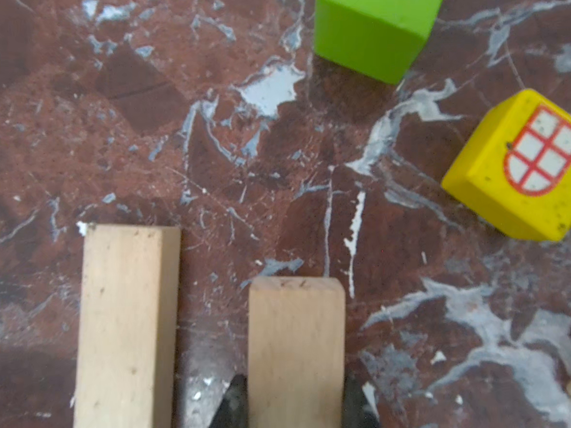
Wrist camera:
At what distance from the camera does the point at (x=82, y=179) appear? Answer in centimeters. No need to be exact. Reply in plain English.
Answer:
The point at (x=82, y=179) sits 12cm from the camera.
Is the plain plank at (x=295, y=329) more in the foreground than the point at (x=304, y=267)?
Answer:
yes
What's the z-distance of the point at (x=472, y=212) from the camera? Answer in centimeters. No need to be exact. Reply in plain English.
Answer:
In this image, the depth of the point at (x=472, y=212) is roughly 11cm.
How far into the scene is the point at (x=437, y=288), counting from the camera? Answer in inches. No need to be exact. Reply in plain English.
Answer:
From the viewpoint of this photo, the point at (x=437, y=288) is 4in away.
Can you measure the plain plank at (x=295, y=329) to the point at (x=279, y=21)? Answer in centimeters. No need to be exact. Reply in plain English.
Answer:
The distance of the plain plank at (x=295, y=329) from the point at (x=279, y=21) is about 9cm.
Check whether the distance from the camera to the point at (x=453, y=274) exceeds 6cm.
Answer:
yes
